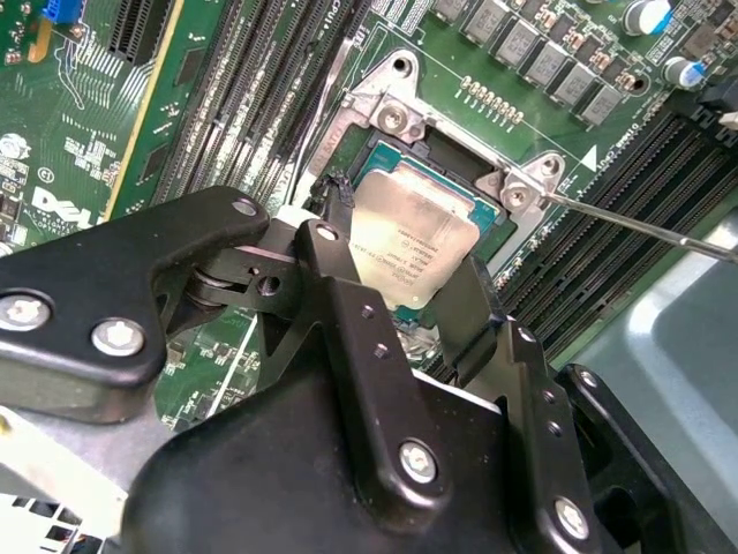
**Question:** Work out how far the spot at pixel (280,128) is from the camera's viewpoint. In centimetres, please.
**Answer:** around 13.9 cm

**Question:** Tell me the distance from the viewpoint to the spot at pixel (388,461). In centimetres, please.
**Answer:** around 6.2 cm

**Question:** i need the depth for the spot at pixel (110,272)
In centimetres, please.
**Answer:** around 7.3 cm

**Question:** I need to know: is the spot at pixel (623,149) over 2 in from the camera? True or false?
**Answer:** true

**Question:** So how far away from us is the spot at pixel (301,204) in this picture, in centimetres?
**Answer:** around 15.1 cm

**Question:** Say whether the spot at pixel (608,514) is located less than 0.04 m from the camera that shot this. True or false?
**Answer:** false

